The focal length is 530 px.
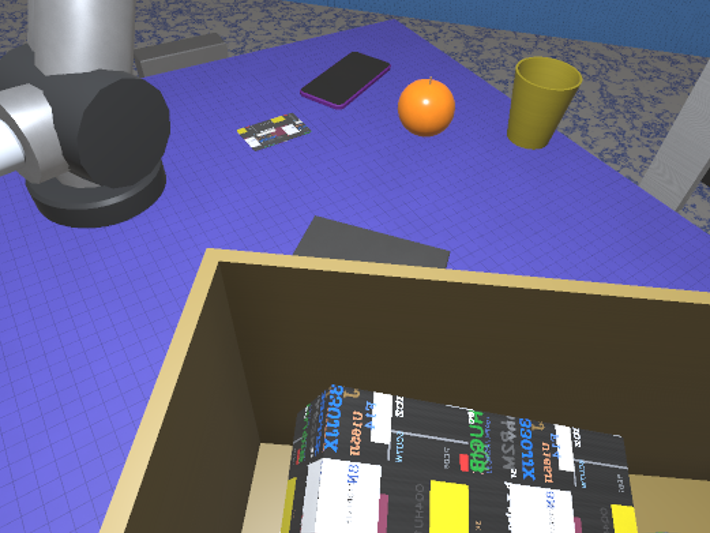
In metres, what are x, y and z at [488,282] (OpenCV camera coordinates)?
(0.067, 0.008, 0.263)

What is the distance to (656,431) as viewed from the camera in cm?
36.2

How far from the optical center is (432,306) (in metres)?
0.278

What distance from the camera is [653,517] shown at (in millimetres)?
398

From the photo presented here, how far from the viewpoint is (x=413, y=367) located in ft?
1.066

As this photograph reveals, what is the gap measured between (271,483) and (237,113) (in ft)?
1.681

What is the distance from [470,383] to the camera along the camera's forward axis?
334 millimetres

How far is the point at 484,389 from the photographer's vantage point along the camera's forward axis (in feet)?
1.108

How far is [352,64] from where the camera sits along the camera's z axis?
2.721 ft

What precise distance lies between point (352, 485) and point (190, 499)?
0.092 meters

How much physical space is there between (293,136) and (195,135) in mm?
127

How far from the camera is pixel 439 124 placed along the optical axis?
68.4 cm

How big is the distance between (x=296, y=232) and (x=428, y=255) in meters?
0.185

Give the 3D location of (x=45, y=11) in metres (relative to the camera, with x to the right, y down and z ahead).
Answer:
(-0.263, -0.217, 0.462)

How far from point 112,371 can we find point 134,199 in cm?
19.8

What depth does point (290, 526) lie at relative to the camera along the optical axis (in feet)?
0.761

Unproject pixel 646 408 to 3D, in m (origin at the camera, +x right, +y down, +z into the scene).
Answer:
(0.191, 0.093, 0.339)

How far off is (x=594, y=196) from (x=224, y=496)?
551 mm
